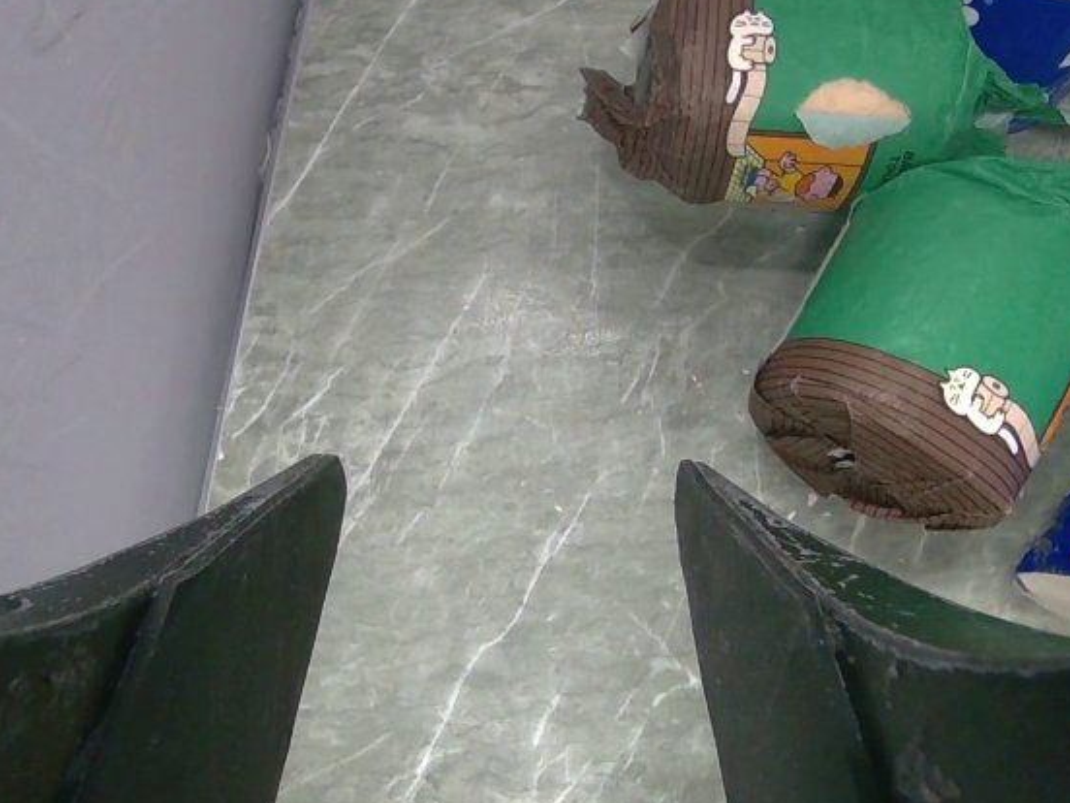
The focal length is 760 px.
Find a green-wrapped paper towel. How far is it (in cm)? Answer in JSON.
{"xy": [933, 361], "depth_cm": 28.3}
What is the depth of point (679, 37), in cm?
32.9
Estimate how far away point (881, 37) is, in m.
0.32
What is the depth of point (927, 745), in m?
0.06
